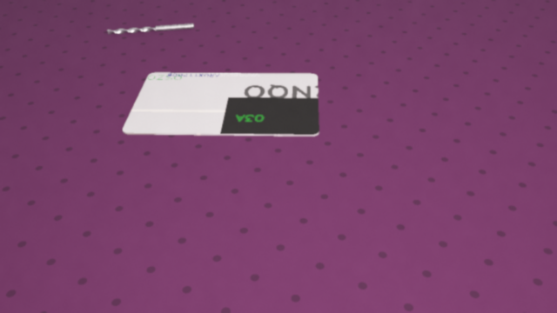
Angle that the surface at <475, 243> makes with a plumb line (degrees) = 90°
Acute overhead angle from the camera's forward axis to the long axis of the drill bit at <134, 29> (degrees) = 83°
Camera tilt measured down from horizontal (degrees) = 37°
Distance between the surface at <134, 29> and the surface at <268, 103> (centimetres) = 11.4 centimetres
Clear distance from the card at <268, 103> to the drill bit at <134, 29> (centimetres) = 5.2 centimetres
